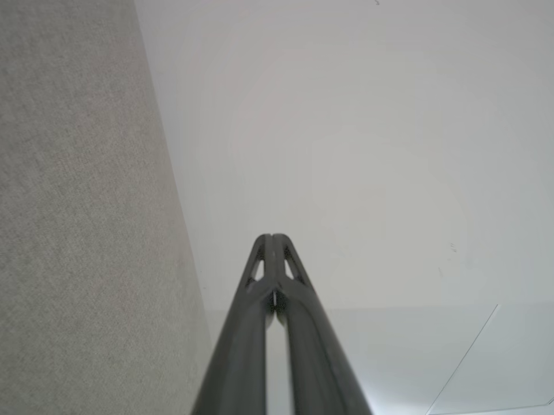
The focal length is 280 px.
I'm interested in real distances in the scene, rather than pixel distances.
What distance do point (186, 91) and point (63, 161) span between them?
15.32 inches

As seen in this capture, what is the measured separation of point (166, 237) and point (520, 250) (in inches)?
29.72

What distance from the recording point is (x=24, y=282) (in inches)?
6.09

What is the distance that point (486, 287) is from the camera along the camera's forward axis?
0.717 m

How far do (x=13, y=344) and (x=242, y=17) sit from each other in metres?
0.504

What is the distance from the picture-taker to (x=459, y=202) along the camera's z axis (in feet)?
1.923

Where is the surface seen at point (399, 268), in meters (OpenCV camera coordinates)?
(0.301, 0.150, 0.706)

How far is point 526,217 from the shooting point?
0.588m

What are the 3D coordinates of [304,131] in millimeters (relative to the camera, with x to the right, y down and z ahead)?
(53, -149, 545)

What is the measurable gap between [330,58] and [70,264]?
0.470 metres

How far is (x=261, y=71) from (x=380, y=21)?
0.682ft

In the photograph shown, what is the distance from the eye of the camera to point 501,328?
829 mm

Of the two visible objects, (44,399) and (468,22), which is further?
(468,22)

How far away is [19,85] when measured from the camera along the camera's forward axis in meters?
0.148

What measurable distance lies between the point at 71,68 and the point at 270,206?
0.486 metres

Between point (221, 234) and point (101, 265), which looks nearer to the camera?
point (101, 265)

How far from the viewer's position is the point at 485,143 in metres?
0.511

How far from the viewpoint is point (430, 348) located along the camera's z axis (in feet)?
2.931

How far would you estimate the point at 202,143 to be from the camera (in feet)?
1.893

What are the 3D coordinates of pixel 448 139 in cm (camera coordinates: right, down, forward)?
(31.5, -12.5, 51.7)

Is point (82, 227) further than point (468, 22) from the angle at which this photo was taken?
No

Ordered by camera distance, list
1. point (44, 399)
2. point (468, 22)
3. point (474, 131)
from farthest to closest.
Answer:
point (474, 131) > point (468, 22) > point (44, 399)

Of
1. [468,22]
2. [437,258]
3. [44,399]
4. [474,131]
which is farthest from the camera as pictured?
[437,258]
